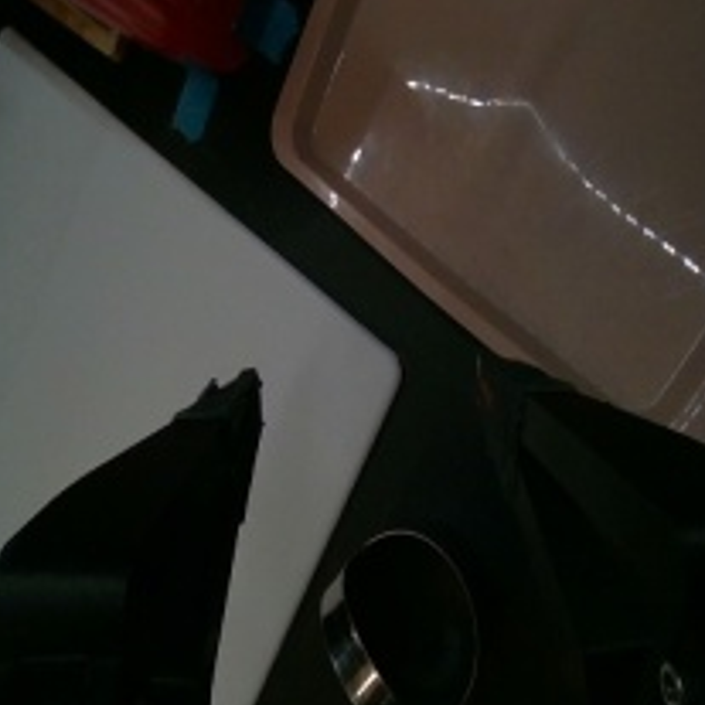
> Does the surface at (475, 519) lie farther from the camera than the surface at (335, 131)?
no
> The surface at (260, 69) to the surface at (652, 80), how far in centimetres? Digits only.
20.4
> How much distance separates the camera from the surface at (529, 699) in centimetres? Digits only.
22.7
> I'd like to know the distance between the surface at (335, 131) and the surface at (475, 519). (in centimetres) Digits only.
16.3
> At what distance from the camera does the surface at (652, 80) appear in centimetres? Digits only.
21.9
